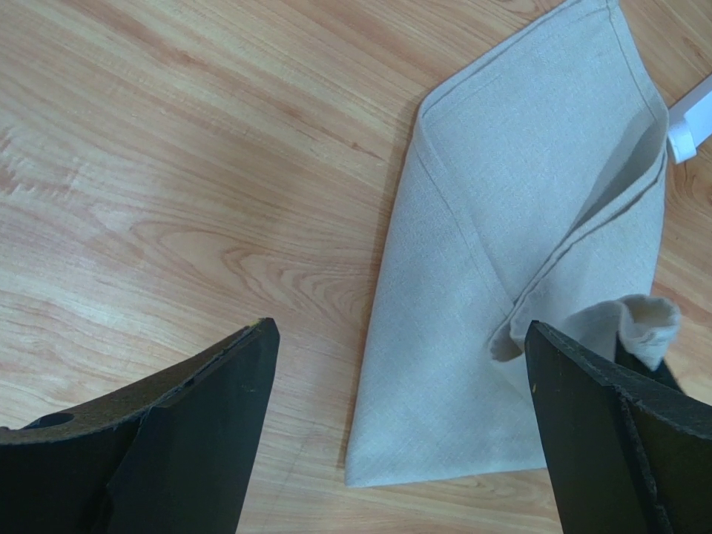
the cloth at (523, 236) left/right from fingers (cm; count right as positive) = 8
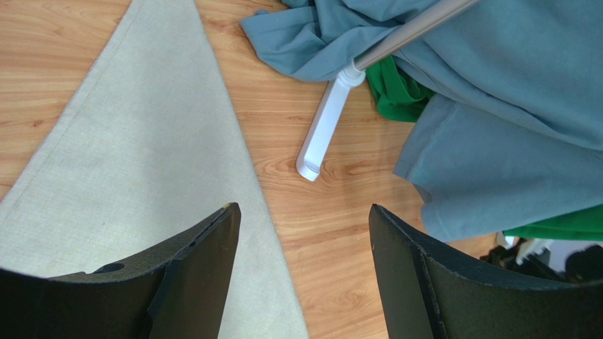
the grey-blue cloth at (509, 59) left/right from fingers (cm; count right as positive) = 20
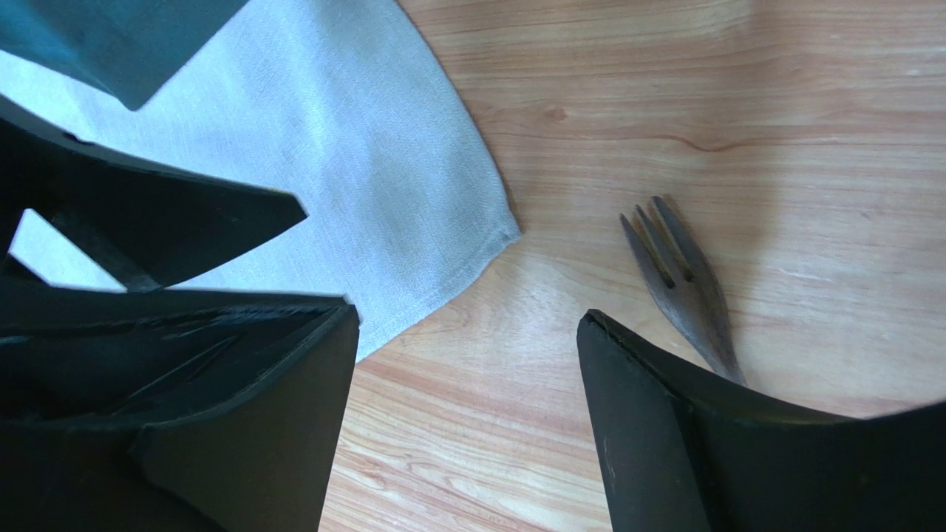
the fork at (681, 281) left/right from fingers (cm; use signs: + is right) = 8
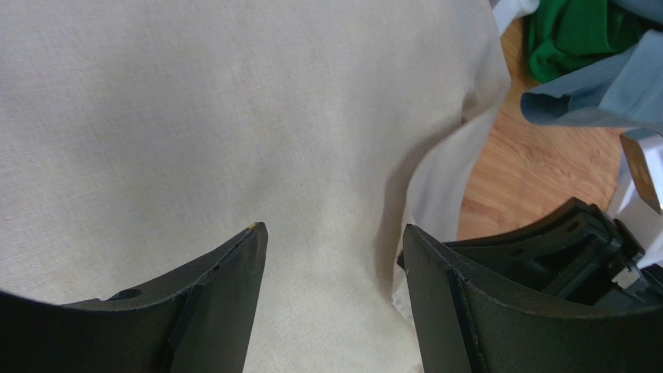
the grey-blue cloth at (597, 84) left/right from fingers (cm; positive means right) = 25
